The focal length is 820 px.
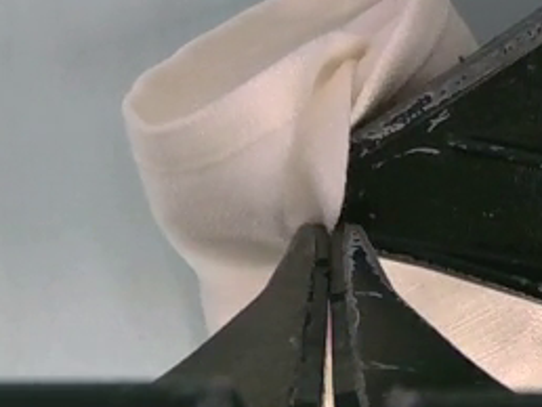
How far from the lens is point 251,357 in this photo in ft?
0.293

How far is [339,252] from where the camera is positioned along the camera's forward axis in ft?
0.427

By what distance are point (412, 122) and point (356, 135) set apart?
0.037 ft

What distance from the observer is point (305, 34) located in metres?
0.162

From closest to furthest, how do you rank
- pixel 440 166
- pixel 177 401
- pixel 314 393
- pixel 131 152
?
pixel 177 401, pixel 314 393, pixel 440 166, pixel 131 152

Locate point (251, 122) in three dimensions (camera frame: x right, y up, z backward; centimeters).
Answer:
(-0.3, 1.5, -14.7)

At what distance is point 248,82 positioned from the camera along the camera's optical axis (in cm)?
14.7

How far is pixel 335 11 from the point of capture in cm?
16.3

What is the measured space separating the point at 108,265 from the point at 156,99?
0.038m

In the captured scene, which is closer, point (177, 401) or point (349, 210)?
point (177, 401)

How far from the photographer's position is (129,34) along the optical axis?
0.163 m

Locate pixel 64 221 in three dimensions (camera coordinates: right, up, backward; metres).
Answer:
(-0.041, -0.003, -0.169)

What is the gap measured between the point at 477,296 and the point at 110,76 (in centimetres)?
9.1

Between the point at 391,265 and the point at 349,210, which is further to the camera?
the point at 391,265

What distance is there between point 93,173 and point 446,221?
7.2cm

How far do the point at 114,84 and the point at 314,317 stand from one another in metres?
0.082

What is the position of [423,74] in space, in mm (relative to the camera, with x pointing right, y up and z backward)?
(29, 25, -153)

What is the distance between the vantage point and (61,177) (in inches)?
6.58

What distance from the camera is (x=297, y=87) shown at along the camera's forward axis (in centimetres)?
14.7

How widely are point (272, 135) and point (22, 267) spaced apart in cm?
6.0

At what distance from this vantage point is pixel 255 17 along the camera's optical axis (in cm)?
16.1

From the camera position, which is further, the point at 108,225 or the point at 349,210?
the point at 108,225

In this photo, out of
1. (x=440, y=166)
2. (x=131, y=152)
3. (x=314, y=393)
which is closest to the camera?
(x=314, y=393)
